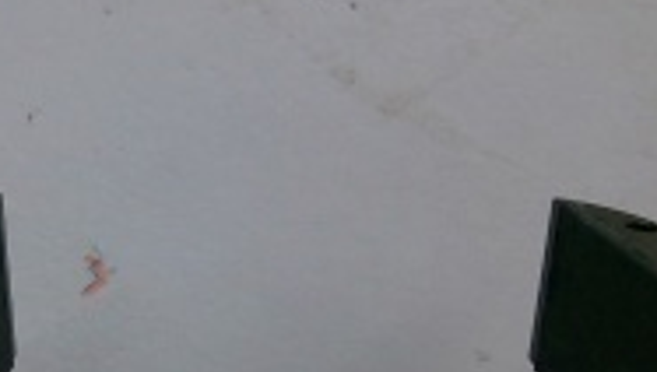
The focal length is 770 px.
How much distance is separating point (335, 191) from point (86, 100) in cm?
7.3

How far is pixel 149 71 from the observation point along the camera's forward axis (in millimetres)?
213

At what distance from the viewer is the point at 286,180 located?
0.195 meters

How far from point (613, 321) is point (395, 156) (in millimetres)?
117

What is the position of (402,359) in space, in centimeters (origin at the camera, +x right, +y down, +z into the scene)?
(1.5, 3.8, 16.8)

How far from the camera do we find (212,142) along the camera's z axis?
20.0cm

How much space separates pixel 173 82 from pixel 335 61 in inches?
1.86

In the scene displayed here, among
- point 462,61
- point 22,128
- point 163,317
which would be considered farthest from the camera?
point 462,61

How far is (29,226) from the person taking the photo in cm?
17.5

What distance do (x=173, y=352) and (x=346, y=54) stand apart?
10.7 centimetres

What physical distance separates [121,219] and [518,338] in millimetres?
95

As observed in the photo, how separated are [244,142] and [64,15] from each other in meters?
0.073

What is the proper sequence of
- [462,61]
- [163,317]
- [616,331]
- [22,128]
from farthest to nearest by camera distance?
[462,61] > [22,128] > [163,317] > [616,331]

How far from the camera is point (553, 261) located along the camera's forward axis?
10.4 cm

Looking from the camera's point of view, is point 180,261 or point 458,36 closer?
point 180,261

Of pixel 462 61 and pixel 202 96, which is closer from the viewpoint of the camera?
pixel 202 96

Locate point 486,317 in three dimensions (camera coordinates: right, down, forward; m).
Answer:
(0.034, 0.030, 0.178)

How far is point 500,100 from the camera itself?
0.734 ft

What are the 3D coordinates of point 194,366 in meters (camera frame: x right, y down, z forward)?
(-0.029, 0.039, 0.160)

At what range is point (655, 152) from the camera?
0.218 m

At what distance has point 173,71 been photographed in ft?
0.702

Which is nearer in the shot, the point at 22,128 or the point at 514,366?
the point at 514,366

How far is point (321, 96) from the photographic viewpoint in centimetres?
21.5
